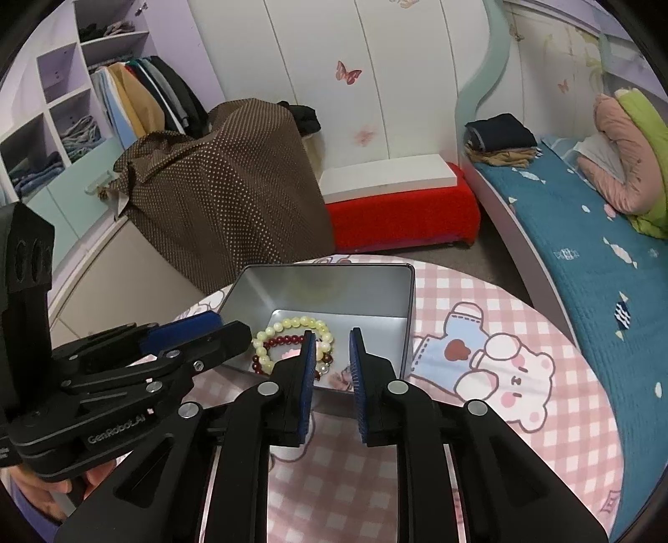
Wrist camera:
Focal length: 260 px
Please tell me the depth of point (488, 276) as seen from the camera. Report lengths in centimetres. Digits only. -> 102.7
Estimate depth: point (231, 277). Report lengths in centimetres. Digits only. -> 81.9
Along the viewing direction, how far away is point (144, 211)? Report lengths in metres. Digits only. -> 0.690
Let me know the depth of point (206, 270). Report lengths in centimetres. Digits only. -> 89.3
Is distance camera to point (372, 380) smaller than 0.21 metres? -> Yep.
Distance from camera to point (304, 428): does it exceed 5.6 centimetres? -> Yep.
